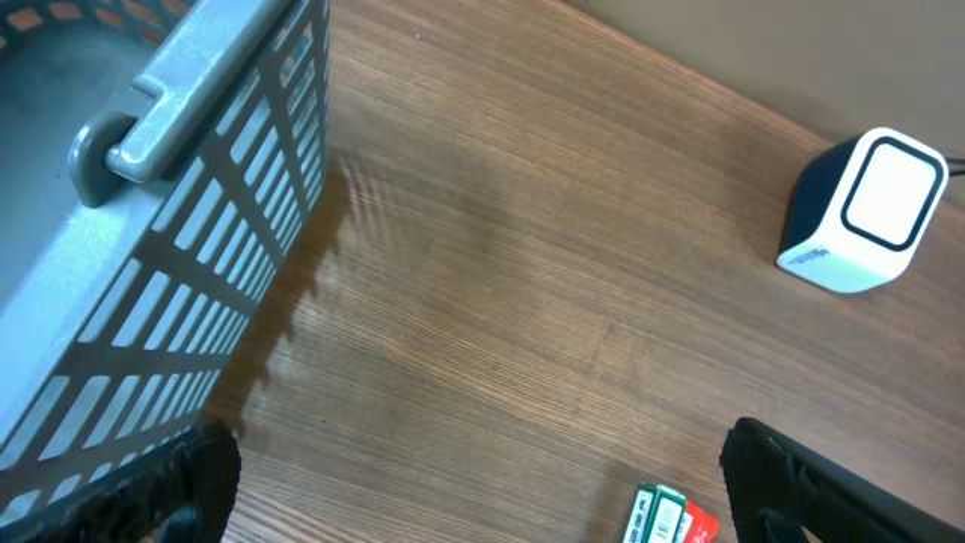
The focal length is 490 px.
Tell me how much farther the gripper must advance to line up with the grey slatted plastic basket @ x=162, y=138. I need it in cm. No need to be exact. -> ~5 cm
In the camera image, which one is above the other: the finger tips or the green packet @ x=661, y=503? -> the finger tips
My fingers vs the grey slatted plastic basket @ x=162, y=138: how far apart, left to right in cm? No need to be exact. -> left 8 cm
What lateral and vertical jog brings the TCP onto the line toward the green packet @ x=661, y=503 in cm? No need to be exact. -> right 14 cm / down 25 cm
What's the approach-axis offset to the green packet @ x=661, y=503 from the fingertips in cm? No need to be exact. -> ~18 cm
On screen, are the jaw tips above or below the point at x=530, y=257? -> below
